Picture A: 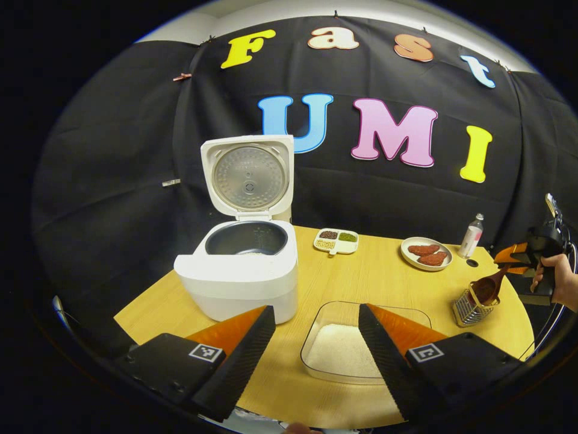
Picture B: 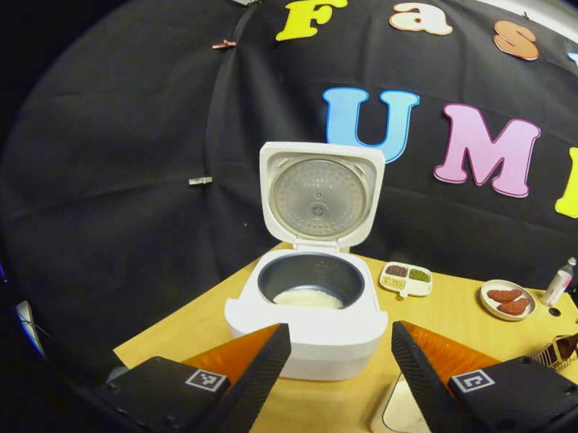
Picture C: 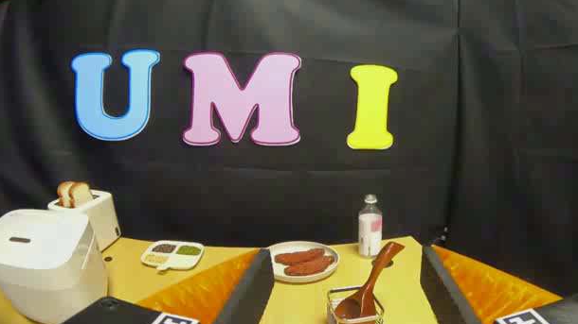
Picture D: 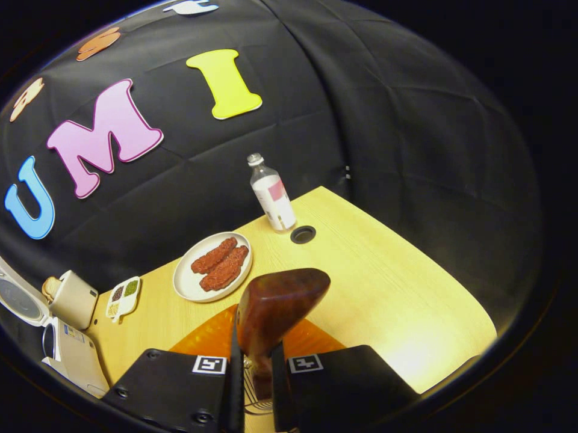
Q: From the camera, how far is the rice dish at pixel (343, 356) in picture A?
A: It's 25.0 centimetres away.
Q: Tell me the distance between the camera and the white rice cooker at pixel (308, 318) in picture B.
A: Roughly 26.8 centimetres.
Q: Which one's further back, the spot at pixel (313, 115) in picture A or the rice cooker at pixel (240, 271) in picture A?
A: Farther: the spot at pixel (313, 115) in picture A
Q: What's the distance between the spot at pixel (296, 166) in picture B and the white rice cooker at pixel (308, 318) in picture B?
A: Somewhere around 29.6 centimetres.
